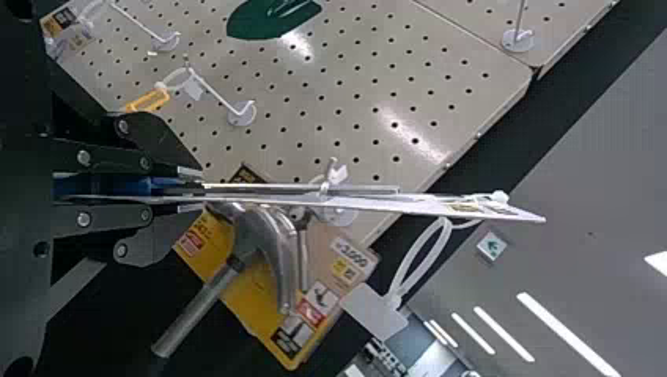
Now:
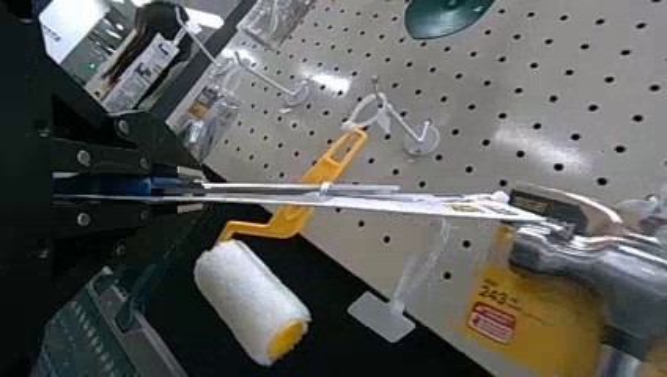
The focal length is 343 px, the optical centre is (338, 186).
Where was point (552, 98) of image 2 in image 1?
[338, 111]
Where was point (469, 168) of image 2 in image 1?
[263, 146]
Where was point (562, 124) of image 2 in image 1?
[334, 132]
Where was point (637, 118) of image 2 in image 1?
[377, 142]
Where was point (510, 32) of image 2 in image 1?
[339, 50]
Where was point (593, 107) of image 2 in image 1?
[358, 126]
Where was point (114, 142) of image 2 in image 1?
on the gripper
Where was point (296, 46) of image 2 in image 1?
out of view
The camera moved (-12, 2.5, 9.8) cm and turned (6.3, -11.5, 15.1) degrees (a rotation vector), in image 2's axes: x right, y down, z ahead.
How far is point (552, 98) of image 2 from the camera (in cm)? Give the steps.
Same point in image 1: (338, 111)
Lens distortion: small
Without the rotation = (338, 111) rotated by (-6.3, 11.5, -15.1) degrees = (392, 142)
Shift in x = 392 - 552 = -160 px
Pixels from centre = 392 - 338 = 54 px
Depth = (focal length × move right - pixels from centre × move ahead) / shift = (343 × (-12) - 54 × 9.8) / (-160) = (-4116 - 529.2) / (-160) = -4645.2 / (-160) = 29.0 cm
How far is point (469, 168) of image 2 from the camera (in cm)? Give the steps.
Same point in image 1: (263, 146)
Lens distortion: small
Without the rotation = (263, 146) rotated by (-6.3, 11.5, -15.1) degrees = (330, 195)
Shift in x = 330 - 469 = -139 px
Pixels from centre = 330 - 338 = -8 px
Depth = (focal length × move right - pixels from centre × move ahead) / shift = (343 × (-12) - (-8) × 9.8) / (-139) = (-4116 - (-78.4)) / (-139) = -4037.6 / (-139) = 29.0 cm
